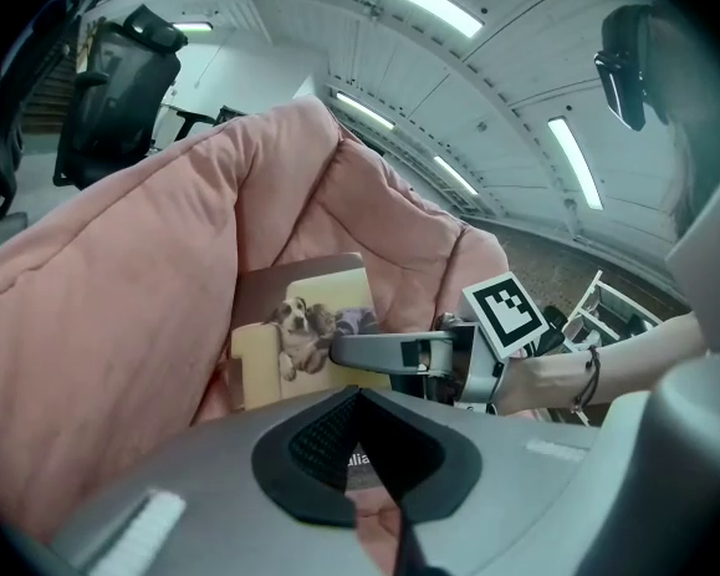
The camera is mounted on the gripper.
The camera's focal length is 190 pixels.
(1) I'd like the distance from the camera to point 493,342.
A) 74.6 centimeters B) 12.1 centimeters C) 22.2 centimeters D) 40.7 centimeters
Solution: B
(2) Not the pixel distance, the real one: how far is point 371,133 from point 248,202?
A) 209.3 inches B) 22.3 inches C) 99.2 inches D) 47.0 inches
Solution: A
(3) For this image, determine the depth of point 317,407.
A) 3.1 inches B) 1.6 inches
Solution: A
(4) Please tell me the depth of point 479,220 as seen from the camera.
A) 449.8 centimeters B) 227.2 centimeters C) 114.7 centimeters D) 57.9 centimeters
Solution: A
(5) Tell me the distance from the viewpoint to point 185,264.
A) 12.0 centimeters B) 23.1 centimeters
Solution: A
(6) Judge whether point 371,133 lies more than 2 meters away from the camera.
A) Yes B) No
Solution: A
